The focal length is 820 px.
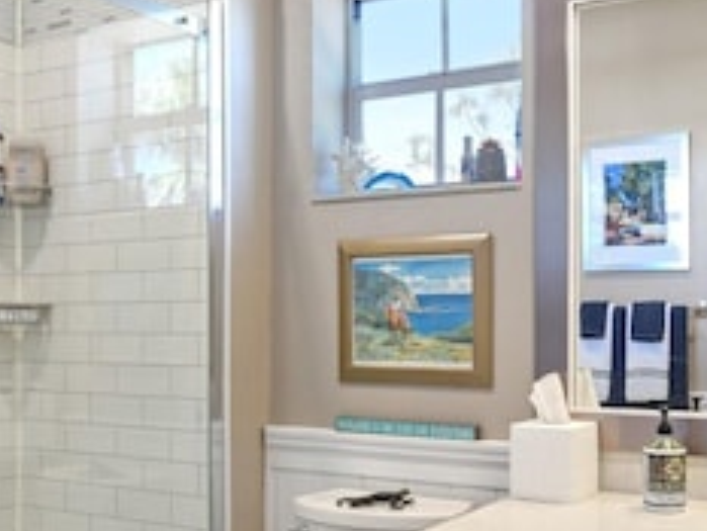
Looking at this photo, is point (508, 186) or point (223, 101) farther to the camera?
point (223, 101)

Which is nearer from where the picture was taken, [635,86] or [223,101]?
[635,86]

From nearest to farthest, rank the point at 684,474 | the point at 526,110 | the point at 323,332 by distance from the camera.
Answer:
the point at 684,474 → the point at 526,110 → the point at 323,332

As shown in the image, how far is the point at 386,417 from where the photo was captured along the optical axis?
2.13 metres

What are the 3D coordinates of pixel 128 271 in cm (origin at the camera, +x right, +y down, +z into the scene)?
(-61, 3, 253)

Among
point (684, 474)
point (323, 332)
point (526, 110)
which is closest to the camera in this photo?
point (684, 474)

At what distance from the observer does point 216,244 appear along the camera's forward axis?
2344mm

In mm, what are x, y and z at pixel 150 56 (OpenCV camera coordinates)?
(-531, -573, 2516)

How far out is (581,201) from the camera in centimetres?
182

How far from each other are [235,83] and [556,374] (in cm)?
119

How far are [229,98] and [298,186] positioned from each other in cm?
29

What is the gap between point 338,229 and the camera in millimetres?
2262

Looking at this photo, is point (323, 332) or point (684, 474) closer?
point (684, 474)

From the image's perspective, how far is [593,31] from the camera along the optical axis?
184 cm

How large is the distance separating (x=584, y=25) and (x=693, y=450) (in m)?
0.99

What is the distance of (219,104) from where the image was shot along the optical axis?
237 centimetres

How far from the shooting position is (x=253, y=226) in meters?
2.36

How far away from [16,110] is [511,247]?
5.11 feet

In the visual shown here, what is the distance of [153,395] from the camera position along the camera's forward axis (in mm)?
2459

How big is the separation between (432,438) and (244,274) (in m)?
0.71

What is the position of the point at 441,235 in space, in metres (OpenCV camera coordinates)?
(0.23, -0.07, 2.05)

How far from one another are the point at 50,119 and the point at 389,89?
105cm

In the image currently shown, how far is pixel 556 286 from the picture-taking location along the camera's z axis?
1819mm
